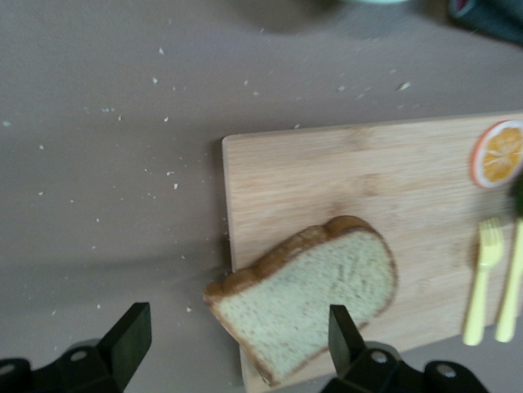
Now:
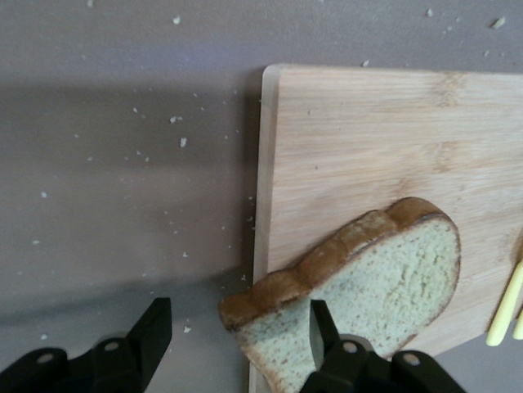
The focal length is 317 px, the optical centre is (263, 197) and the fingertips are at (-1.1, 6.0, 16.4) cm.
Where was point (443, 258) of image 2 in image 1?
[376, 261]
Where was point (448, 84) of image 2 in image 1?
[358, 136]
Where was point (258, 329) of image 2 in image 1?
[226, 305]
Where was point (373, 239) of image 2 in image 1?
[305, 246]
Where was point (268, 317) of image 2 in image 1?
[232, 297]
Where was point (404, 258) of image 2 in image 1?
[338, 260]
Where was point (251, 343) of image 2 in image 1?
[223, 315]
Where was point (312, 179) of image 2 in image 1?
[260, 206]
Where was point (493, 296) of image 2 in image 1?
[459, 298]
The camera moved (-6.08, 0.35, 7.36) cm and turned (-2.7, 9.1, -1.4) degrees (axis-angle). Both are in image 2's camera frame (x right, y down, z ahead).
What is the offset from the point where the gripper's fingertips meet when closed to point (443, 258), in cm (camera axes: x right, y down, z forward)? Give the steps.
In image 1: (376, 261)
Lens distortion: small
With the camera's turn undone = (376, 261) rotated by (2.7, -9.1, 1.4) degrees = (320, 245)
Disparity in x = 320 - 443 = -123 px
Pixels from centre = 320 - 263 = 57 px
Depth = (focal length · move right - pixels from centre · move ahead) / disparity = (317 · (-6.08) - 57 · 7.36) / (-123) = (-1927.36 - 419.52) / (-123) = -2346.88 / (-123) = 19.1 cm
Right of the camera = (x - centre x) · depth / focal length = (443 - 263) · 19.1 / 317 = 10.8 cm
Down from the camera = (y - centre y) · depth / focal length = (258 - 197) · 19.1 / 317 = 3.7 cm
Offset = (right, down, depth) - fingertips = (10.8, 3.7, 19.1) - (-1.1, 6.0, 16.4) = (11.9, -2.3, 2.7) cm
Would closing now pinch that exact spot? no
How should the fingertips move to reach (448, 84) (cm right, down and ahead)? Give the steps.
In image 1: (358, 136)
Lens distortion: small
With the camera's turn undone = (358, 136) rotated by (2.7, -9.1, 1.4) degrees = (307, 124)
Disparity in x = 307 - 448 = -141 px
Pixels from centre = 307 - 263 = 44 px
Depth = (focal length · move right - pixels from centre · move ahead) / disparity = (317 · (-6.08) - 44 · 7.36) / (-141) = (-1927.36 - 323.84) / (-141) = -2251.2 / (-141) = 16.0 cm
Right of the camera = (x - centre x) · depth / focal length = (448 - 263) · 16.0 / 317 = 9.3 cm
Down from the camera = (y - centre y) · depth / focal length = (84 - 197) · 16.0 / 317 = -5.7 cm
Offset = (right, down, depth) - fingertips = (9.3, -5.7, 16.0) - (-1.1, 6.0, 16.4) = (10.4, -11.7, -0.4) cm
Would closing now pinch that exact spot? no
